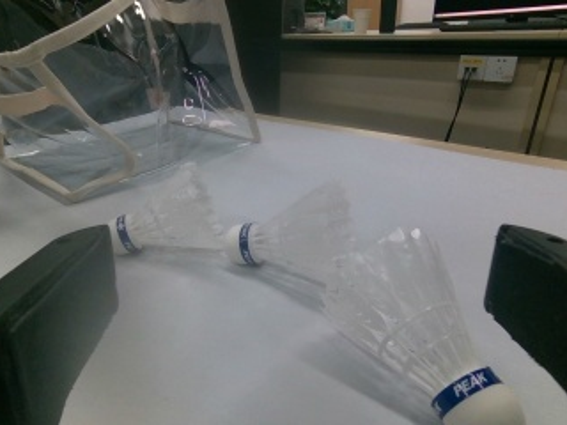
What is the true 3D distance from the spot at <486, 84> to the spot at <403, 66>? Around 30.5 cm.
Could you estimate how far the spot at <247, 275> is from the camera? About 23.7 cm from the camera.
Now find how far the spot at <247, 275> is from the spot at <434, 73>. The distance is about 145.8 cm.
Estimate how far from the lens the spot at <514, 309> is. Roughly 8.1 cm from the viewpoint.
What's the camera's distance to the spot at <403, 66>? Approximately 151.0 cm.
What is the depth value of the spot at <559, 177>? The spot at <559, 177> sits about 36.3 cm away.
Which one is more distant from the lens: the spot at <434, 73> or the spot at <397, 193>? The spot at <434, 73> is the farther one.
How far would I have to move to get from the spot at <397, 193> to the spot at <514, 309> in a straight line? About 26.8 cm, straight-line.
